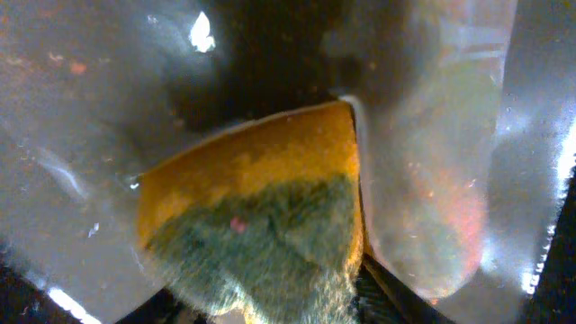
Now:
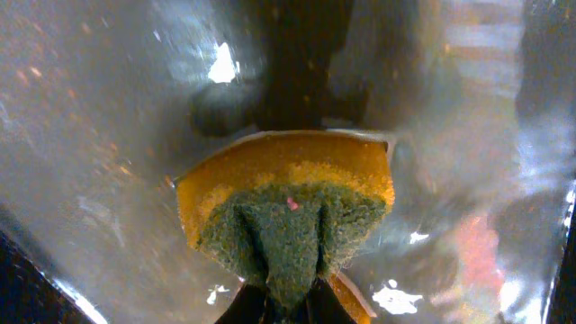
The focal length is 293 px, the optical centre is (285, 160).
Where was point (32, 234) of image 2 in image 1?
out of view
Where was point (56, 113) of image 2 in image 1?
out of view
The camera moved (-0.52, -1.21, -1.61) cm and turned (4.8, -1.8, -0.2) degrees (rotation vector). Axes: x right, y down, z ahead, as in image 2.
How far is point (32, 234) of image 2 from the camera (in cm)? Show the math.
In image 1: out of view, so can't triangulate
Depth by eye ~ 9.3 cm
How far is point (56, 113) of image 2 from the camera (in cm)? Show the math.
In image 1: out of view, so can't triangulate
Depth by eye ~ 7.5 cm
